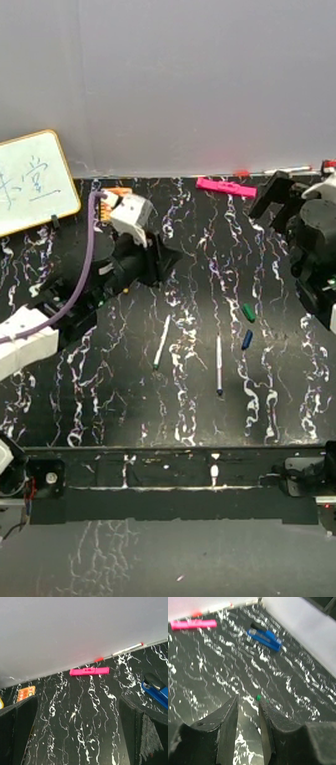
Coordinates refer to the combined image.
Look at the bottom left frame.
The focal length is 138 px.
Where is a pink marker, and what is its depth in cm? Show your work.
Pixel: (89, 671)
Edge pixels: (69, 672), (109, 670)
Size in the image = sqrt((109 - 69)**2 + (672 - 670)**2) = 40 px
True size ~ 16.1 cm
Distance = focal length * true size / size in the image = 138 * 16.1 / 40 = 55.5 cm
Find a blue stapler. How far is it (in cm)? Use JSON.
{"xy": [165, 696], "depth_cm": 35.5}
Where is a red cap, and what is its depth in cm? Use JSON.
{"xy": [98, 659], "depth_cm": 57.2}
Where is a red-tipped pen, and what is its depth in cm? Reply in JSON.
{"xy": [127, 649], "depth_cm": 55.0}
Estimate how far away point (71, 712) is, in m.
0.472
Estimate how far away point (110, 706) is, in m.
0.437
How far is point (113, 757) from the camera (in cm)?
35.5
